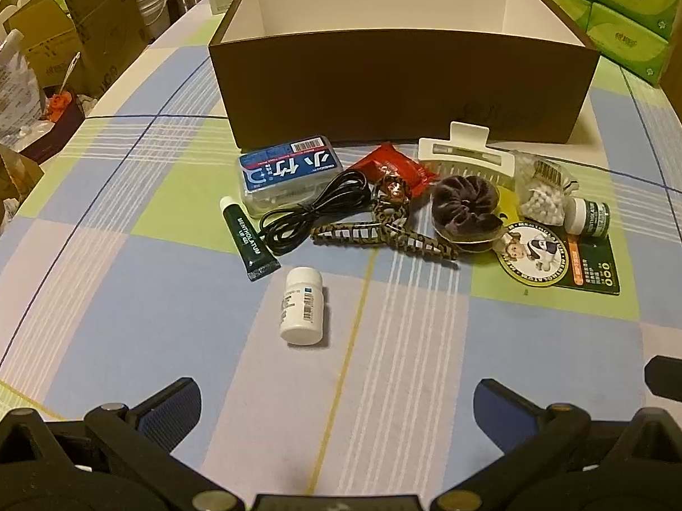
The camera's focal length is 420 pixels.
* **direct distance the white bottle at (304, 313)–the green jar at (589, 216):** 25.3 centimeters
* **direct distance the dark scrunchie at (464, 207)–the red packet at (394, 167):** 8.0 centimeters
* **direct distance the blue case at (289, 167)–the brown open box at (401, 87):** 12.6 centimeters
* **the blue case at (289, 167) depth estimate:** 33.4 centimeters
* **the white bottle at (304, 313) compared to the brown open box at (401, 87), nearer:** the white bottle
